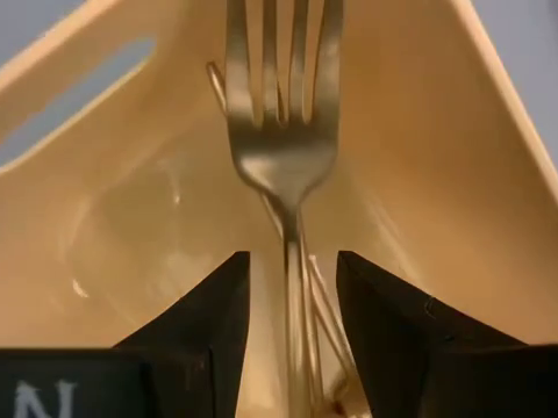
In the actual world, the gold fork near (x=286, y=128) is how far from the point at (x=79, y=319)? Measure in mm. A rough figure will do. Tell me briefly.
roughly 112 millimeters

In the actual world, the point at (x=345, y=296) is how far from the point at (x=94, y=136)? Measure in mm. A rough figure will do. Tell me briefly.
roughly 107 millimeters

In the actual world, the point at (x=228, y=314) is how far from the point at (x=262, y=149)? Measure in mm. A rough figure will do. Tell me briefly.
roughly 66 millimeters

In the actual world, the point at (x=205, y=44) is how far from the point at (x=95, y=280)? Measure in mm. A rough figure will do. Tell me briefly.
roughly 100 millimeters

How far away does the gold fork near (x=286, y=128) sit from the point where this was shot? Measure in mm. A rough figure will do. Tell me briefly.
The camera is 122 millimeters from the gold fork near (x=286, y=128).

Hey, which is nearer the camera, the point at (x=345, y=296) or the point at (x=95, y=280)? Tell me briefly.
The point at (x=345, y=296) is nearer the lens.

